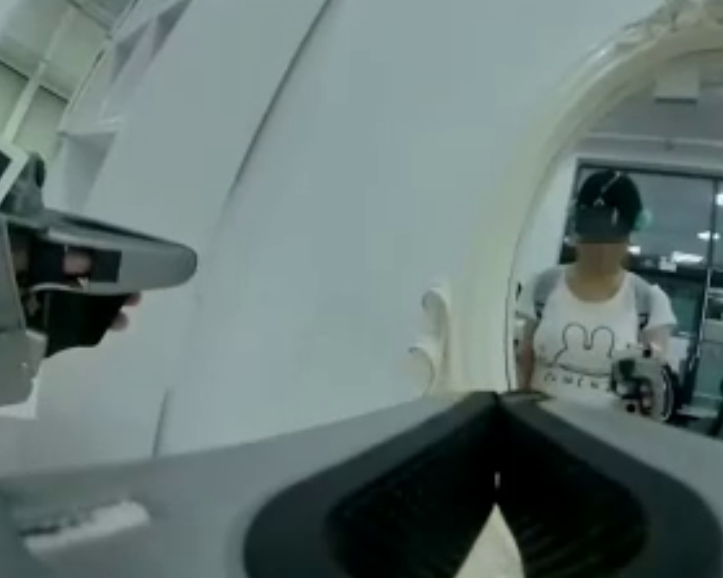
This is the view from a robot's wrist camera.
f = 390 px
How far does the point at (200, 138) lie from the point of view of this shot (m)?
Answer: Somewhere near 0.74 m.
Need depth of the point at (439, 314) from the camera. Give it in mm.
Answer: Around 417 mm.
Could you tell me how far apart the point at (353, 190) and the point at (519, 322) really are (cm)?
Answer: Roughly 34 cm.
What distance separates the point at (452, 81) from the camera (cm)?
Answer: That's 53 cm.
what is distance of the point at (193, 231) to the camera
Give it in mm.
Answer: 783 mm from the camera.
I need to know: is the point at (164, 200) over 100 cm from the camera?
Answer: no
